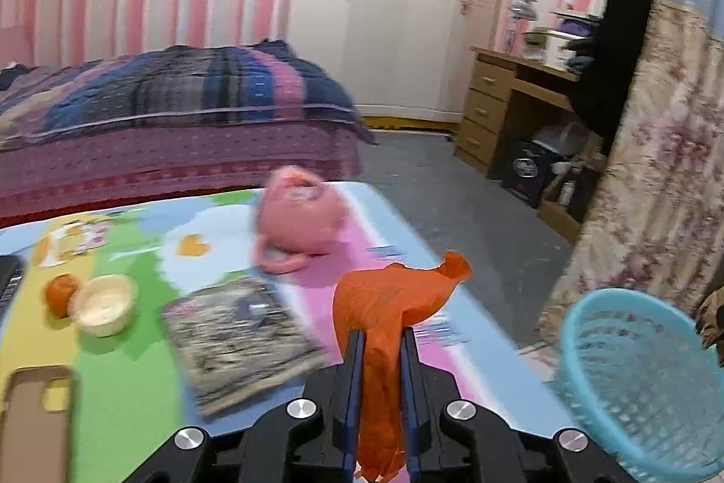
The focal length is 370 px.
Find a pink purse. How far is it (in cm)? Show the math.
Pixel: (300, 217)
Edges: (275, 273), (318, 176)
Span in pixels = sqrt((318 - 275)^2 + (273 - 176)^2) = 106 px
Real span ≈ 9.8 cm
Depth = focal length * real span / span in pixels = 370 * 9.8 / 106 = 34.2 cm
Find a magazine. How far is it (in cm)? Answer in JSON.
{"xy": [238, 335], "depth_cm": 24.4}
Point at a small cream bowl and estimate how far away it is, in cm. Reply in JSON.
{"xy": [102, 303], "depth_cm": 24.0}
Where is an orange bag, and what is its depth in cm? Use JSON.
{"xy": [388, 306], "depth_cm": 11.9}
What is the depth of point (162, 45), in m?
2.108
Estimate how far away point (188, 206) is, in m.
0.384
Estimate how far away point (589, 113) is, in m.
1.197
